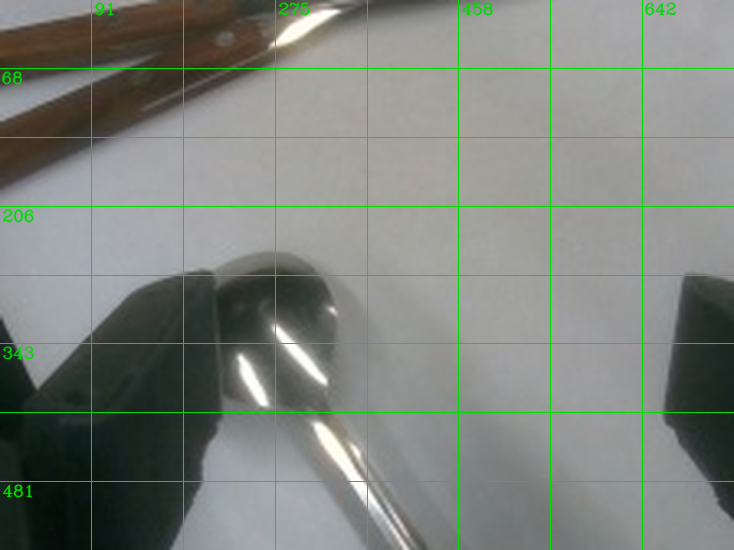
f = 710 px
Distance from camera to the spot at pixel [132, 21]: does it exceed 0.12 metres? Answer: yep
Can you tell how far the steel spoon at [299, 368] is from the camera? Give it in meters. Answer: about 0.156 metres
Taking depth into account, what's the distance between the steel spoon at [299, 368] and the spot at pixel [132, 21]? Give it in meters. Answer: about 0.127 metres
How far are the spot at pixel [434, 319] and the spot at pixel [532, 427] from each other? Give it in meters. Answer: about 0.033 metres
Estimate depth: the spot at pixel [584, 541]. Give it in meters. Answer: about 0.142 metres
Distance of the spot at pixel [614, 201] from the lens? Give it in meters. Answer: about 0.178 metres
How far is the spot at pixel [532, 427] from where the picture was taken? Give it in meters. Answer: about 0.154 metres
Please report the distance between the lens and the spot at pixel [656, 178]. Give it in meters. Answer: about 0.179 metres
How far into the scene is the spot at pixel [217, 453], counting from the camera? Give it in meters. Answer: about 0.159 metres
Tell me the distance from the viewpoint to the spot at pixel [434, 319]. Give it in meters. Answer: about 0.168 metres
